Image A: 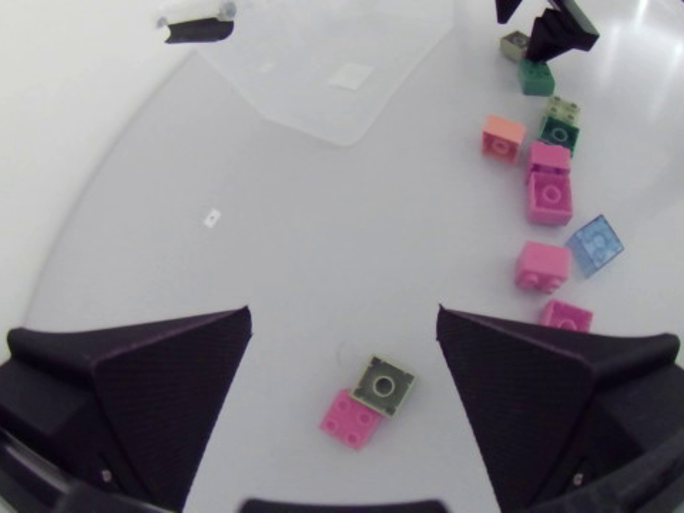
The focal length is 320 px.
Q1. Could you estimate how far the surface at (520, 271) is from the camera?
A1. Maybe 180 mm.

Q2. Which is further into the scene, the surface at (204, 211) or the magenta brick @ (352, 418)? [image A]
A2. The farther one is the surface at (204, 211).

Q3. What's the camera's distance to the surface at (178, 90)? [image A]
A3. Maybe 451 mm.

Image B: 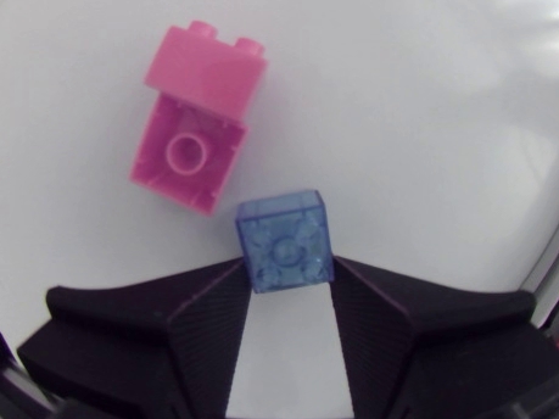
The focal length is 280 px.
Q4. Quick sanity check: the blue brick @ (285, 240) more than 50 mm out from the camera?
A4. Yes.

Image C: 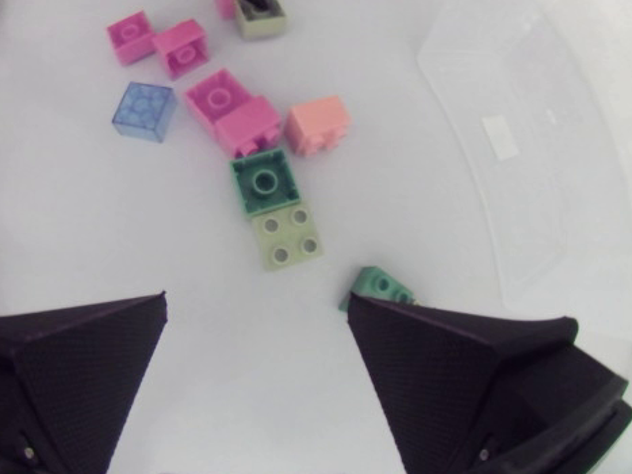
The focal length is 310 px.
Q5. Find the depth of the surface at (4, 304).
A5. Somewhere near 127 mm.

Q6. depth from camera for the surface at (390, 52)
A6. The surface at (390, 52) sits about 220 mm away.

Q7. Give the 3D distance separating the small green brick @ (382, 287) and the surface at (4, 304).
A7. 256 mm

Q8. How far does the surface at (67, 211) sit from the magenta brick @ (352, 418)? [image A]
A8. I'd say 617 mm.

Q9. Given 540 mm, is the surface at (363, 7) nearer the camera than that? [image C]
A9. Yes.

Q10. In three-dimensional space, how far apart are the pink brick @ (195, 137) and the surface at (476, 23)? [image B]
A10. Close to 146 mm.

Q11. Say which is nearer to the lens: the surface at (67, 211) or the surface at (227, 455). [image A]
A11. The surface at (227, 455).

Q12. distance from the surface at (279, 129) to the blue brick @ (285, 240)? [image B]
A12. Close to 42 mm.

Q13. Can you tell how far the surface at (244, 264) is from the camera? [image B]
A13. 98 mm.

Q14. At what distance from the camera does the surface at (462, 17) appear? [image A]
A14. The camera is 306 mm from the surface at (462, 17).

